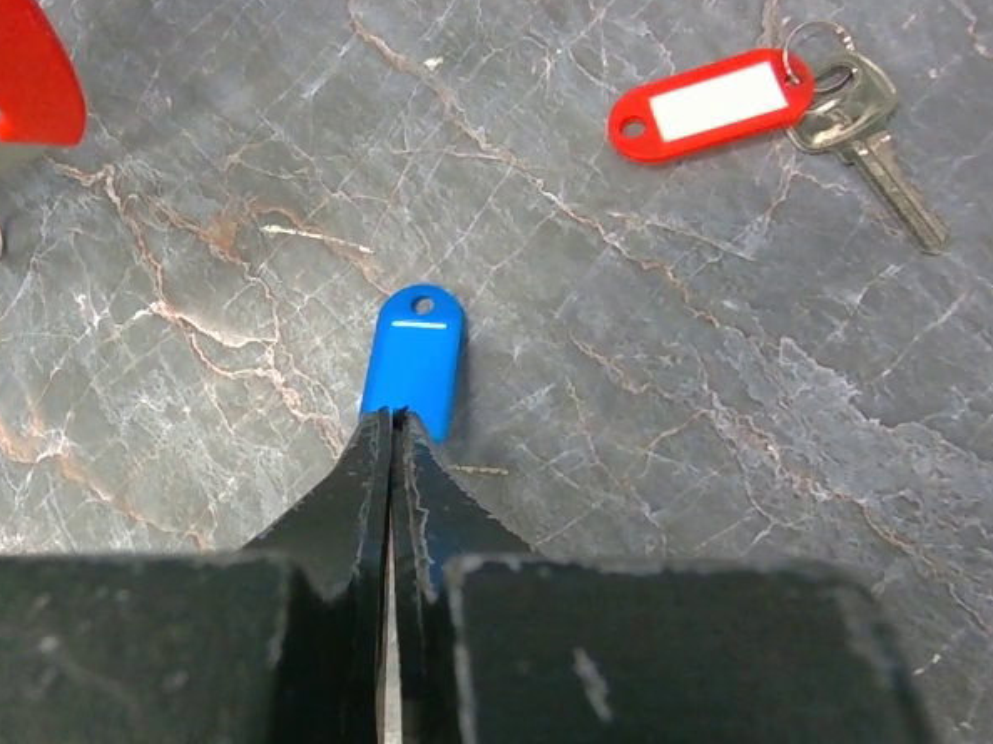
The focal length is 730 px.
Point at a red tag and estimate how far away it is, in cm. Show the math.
Pixel: (734, 99)
Edges: (610, 132), (811, 76)
Size in pixels = √((811 - 610)² + (132 - 76)²) = 209 px
Real size ≈ 4.9 cm
Distance from the camera = focal length × real size / size in pixels = 730 × 4.9 / 209 = 17.1 cm
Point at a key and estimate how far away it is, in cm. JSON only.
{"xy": [838, 129], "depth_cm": 17.3}
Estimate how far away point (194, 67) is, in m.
0.22
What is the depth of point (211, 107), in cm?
21.6
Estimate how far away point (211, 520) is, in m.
0.20
